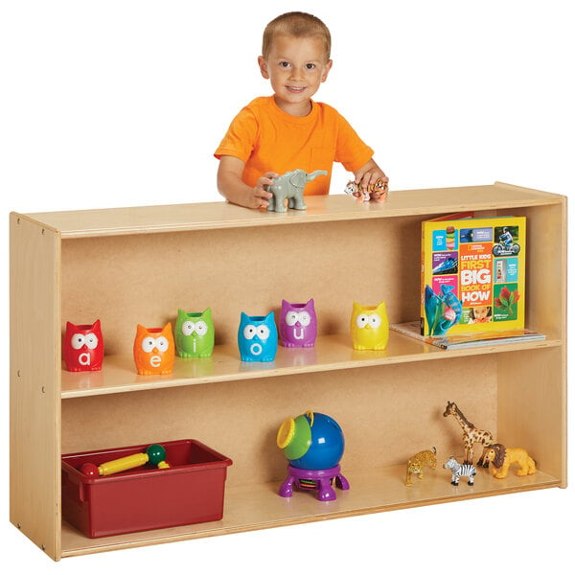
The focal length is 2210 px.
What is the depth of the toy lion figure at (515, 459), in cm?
755.8
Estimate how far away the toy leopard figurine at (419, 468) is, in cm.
741.8
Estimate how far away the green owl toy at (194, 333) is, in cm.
698.4
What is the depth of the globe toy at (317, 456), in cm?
718.3
